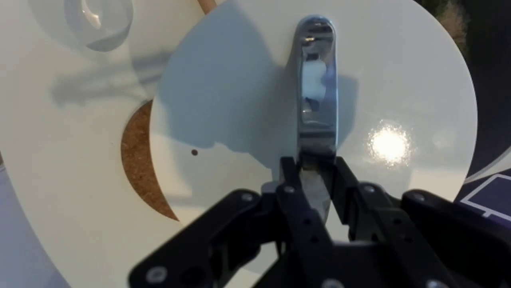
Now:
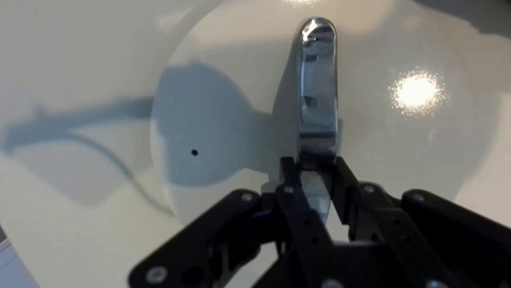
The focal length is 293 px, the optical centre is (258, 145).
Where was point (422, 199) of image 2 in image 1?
on the gripper
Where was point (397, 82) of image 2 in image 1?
hidden
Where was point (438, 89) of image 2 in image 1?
hidden
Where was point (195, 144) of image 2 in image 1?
moved
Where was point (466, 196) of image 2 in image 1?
hidden
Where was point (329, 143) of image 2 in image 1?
moved
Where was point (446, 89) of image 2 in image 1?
hidden
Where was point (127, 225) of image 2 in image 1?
[85, 187]
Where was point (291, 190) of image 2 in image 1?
on the gripper
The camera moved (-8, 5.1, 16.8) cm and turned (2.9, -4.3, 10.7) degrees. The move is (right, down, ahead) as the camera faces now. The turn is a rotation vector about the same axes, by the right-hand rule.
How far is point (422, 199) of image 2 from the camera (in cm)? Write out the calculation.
Match in image 1: it moves with the camera, so can't triangulate
Estimated depth ≈ 11.7 cm
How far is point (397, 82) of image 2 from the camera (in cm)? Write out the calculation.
Match in image 1: hidden, so can't triangulate
Estimated depth ≈ 18.9 cm
